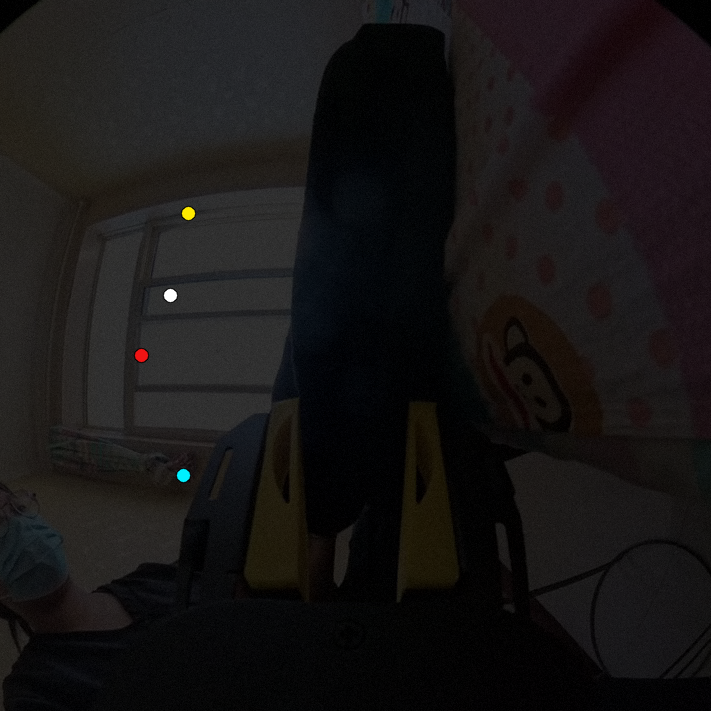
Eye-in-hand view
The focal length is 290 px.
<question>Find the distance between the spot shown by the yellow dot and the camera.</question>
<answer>Approx. 2.00 metres</answer>
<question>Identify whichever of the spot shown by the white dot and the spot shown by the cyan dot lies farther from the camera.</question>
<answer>The spot shown by the white dot</answer>
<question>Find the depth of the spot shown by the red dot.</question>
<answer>Approx. 1.91 metres</answer>
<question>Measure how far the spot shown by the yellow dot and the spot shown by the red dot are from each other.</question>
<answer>Approx. 1.19 metres</answer>
